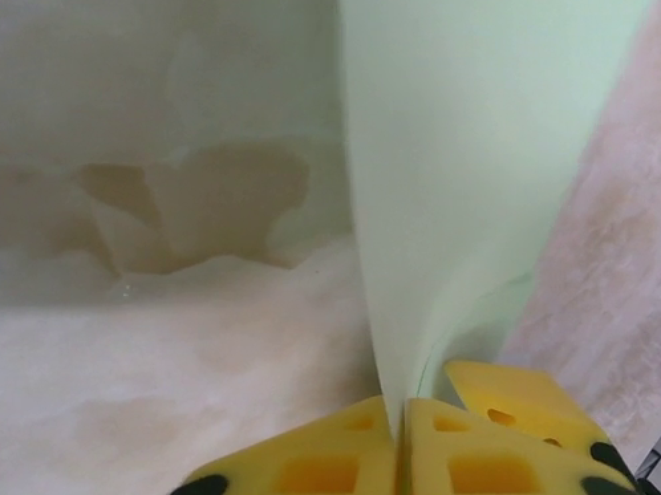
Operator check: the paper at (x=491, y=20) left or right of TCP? Right.
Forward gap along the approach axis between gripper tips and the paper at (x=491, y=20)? Approx. 54 millimeters.
